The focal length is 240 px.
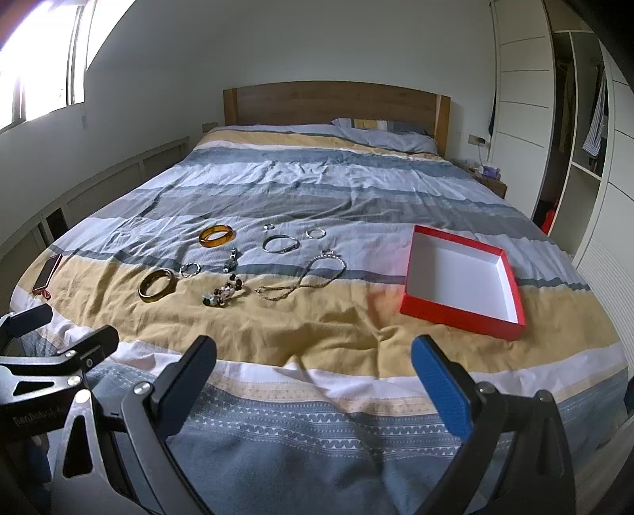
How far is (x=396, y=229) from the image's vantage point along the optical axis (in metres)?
0.516

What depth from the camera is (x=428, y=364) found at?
0.302 feet

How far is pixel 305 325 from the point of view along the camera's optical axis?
29.4cm

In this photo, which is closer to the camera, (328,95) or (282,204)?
(282,204)

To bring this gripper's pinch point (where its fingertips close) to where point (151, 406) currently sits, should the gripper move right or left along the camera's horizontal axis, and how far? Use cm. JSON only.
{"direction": "left", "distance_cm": 5.4}

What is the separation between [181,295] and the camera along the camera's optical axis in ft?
1.111

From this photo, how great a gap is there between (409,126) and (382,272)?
5.517ft

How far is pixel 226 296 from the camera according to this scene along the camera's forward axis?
0.340 meters

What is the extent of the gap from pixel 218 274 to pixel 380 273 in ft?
0.899

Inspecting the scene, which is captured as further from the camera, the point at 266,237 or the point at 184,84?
the point at 184,84

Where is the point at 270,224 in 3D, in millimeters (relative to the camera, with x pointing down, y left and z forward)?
(-95, 96, 531)

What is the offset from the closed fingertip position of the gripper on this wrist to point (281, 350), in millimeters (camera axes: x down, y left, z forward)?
(62, 38, 144)

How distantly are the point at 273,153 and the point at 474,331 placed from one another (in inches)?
48.20

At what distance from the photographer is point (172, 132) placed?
64.70 inches

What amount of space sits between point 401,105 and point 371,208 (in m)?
1.523

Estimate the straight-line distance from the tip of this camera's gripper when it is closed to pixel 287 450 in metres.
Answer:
0.116

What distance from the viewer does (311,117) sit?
1.663 m

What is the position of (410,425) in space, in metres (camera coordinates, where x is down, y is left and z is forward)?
(0.153, -0.093, 0.185)

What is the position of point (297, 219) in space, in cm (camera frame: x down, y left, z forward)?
(-10.9, 3.6, 55.3)

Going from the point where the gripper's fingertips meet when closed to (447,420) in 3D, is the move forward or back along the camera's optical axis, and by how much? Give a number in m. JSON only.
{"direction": "back", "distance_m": 0.062}

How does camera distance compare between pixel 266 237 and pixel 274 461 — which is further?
pixel 266 237

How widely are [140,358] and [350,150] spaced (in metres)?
1.373

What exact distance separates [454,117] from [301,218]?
6.279 feet

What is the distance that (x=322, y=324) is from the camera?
30.3cm

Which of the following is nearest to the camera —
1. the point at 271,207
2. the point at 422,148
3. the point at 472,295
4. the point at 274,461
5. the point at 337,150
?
the point at 274,461

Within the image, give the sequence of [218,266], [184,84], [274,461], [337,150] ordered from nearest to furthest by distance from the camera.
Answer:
[274,461] → [218,266] → [337,150] → [184,84]

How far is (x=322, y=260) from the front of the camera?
1.394ft
